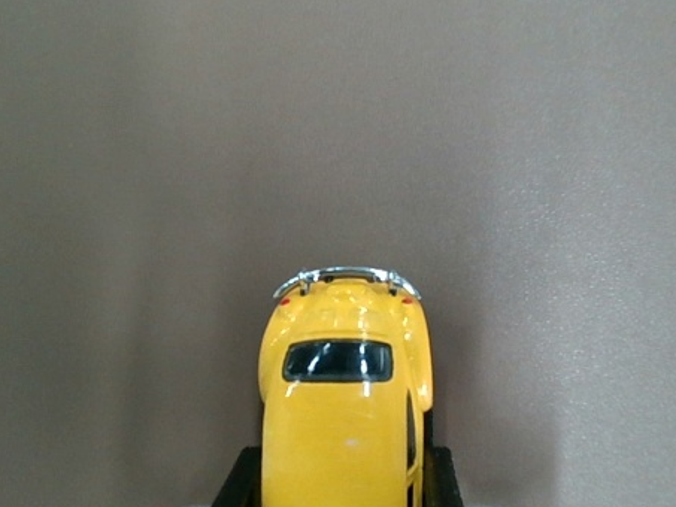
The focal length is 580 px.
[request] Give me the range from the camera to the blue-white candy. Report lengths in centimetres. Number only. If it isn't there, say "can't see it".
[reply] can't see it
[request] Find the yellow beetle car and give the pixel. If it isn't there, say "can't see it".
[reply] <342, 440>
[request] Say how far the spot at <190, 301> is from the spot at <594, 400>. Report lengths in centimetres. Number only.
[reply] 11.8
